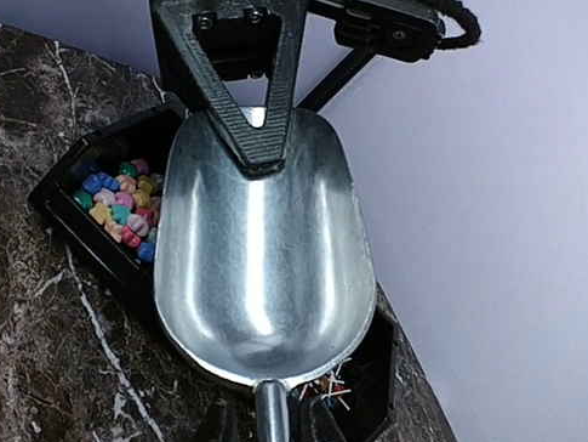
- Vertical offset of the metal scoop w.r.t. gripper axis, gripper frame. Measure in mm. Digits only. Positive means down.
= -9
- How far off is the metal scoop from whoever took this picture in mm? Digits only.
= 130
